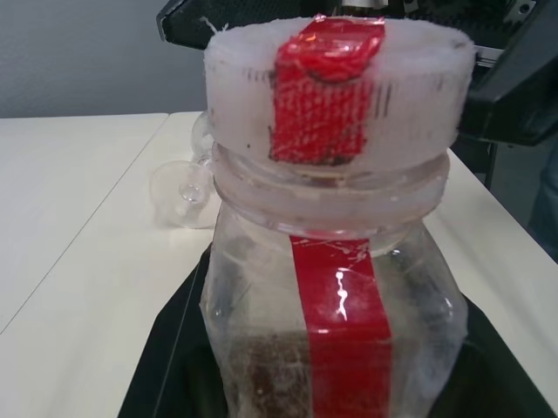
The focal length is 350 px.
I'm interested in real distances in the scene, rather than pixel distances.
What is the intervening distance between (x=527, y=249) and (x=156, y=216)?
345 millimetres

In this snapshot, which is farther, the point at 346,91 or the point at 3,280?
the point at 3,280

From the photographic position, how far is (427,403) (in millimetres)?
64

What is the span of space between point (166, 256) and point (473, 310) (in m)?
0.271

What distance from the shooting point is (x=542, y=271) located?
270mm

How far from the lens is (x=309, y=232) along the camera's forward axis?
61mm

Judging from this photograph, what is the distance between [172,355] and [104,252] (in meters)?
0.285

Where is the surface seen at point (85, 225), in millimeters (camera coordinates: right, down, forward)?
(-193, 14, 338)

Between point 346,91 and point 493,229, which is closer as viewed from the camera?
point 346,91

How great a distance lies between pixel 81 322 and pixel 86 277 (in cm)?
4.8

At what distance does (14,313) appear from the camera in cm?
25.1

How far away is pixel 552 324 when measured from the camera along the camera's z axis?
0.234 meters

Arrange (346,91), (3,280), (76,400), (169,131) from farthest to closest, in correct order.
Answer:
(169,131)
(3,280)
(76,400)
(346,91)

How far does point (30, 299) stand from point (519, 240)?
410 millimetres

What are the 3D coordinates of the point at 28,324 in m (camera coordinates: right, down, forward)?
(-0.181, 0.081, 0.244)

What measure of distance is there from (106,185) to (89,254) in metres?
0.126

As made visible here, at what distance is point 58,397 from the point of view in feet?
0.661

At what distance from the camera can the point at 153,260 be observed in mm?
296

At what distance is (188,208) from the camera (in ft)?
1.170

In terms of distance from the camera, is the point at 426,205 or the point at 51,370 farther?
the point at 51,370

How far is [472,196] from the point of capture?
36.7cm

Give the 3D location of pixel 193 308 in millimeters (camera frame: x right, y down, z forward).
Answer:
(-17, 19, 66)

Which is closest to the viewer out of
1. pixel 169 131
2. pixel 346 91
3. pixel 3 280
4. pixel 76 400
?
pixel 346 91
